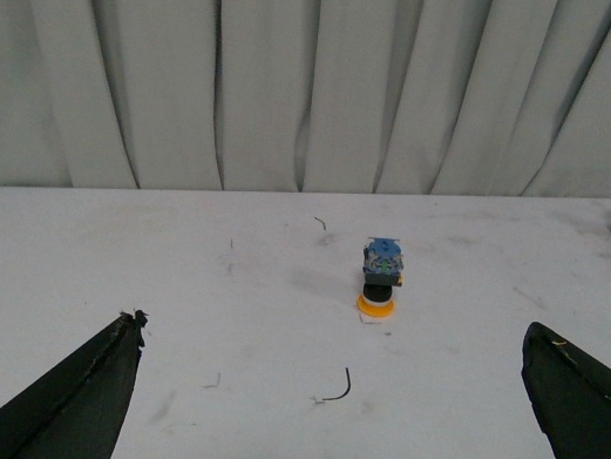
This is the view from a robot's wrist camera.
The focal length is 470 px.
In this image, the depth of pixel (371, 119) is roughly 62.2 cm.
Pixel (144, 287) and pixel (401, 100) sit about 39.2 cm from each other.
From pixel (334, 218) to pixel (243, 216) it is 12.5 cm.
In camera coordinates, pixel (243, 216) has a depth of 63.7 cm.
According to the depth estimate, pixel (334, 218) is 64.6 cm from the camera.
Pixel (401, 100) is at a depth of 60.9 cm.
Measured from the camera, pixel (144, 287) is 50.0 cm away.
